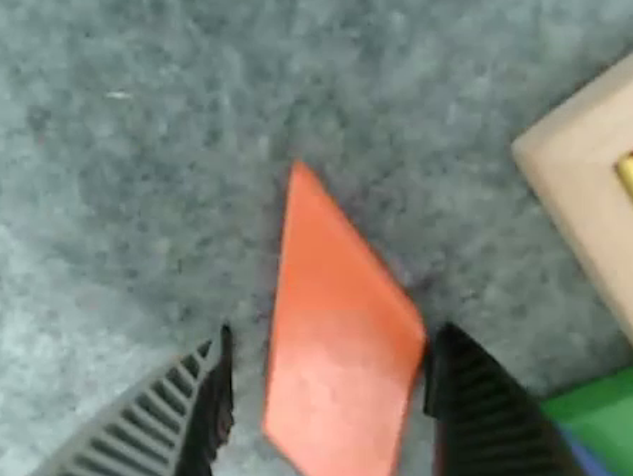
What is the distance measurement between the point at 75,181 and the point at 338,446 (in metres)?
0.065

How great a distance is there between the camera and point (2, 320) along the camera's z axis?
0.109 meters

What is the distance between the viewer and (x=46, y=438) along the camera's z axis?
119 mm

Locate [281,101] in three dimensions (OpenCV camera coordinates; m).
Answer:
(-0.005, -0.021, 0.100)

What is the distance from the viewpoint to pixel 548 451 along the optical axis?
90 millimetres

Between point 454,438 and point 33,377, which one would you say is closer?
point 454,438

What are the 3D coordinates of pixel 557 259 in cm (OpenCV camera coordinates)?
(4.1, 0.4, 11.2)

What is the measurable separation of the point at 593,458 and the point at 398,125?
0.070m

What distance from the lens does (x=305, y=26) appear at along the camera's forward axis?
0.314 ft

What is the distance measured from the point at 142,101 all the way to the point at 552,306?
0.253 ft

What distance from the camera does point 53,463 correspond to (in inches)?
3.37

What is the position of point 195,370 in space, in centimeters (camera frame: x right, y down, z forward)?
(-2.1, 2.3, 10.9)

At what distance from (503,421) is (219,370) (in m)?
0.046

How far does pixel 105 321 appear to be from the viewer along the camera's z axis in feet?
0.363

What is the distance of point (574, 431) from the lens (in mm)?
118

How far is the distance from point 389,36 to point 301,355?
0.053 meters

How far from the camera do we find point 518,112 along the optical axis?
0.103m

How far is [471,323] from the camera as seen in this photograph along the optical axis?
0.116 meters

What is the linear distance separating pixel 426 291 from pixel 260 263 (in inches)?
1.15
